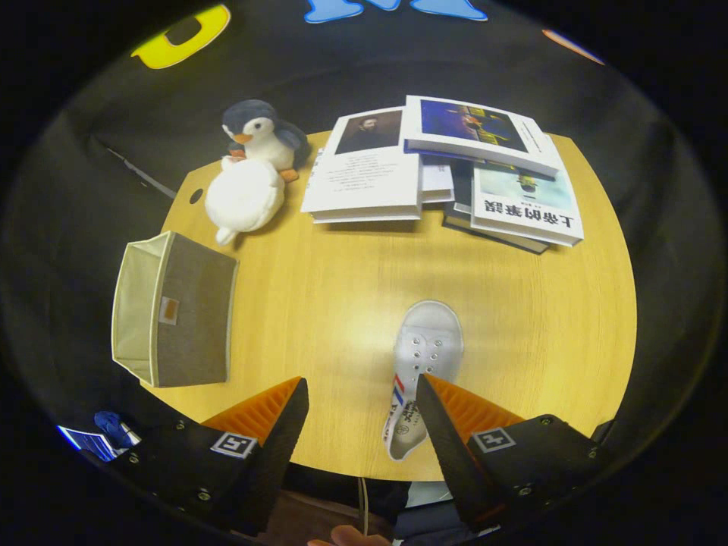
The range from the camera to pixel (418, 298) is 348 millimeters.
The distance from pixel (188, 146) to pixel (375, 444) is 1048 millimeters.
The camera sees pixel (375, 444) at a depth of 293 millimeters.
